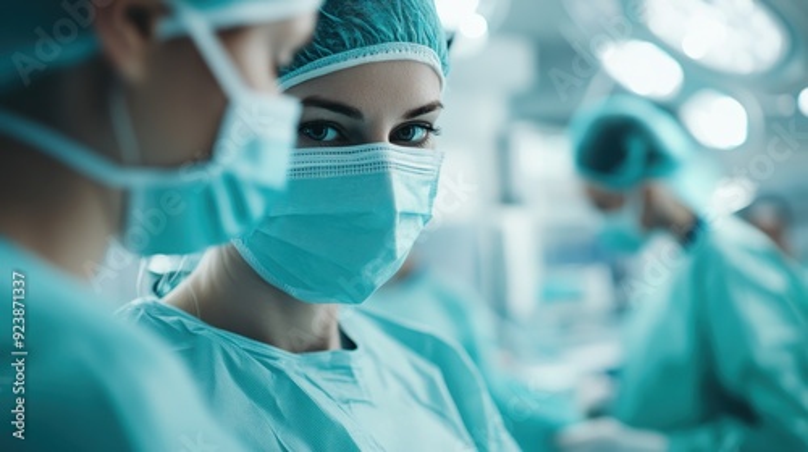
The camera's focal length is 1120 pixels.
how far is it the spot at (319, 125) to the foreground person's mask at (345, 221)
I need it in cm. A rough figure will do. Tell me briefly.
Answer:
That's roughly 7 cm.
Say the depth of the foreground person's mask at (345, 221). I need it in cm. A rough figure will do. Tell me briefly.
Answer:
The camera is 82 cm from the foreground person's mask at (345, 221).
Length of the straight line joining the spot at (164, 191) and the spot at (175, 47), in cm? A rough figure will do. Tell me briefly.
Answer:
approx 8 cm
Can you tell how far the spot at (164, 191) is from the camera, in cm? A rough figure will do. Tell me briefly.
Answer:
Roughly 66 cm from the viewpoint.
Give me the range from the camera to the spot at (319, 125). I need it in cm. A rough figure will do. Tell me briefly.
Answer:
Somewhere near 81 cm.
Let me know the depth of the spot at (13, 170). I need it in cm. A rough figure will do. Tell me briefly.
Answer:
Close to 64 cm.
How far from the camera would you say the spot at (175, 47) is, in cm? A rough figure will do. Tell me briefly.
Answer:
I'd estimate 65 cm.
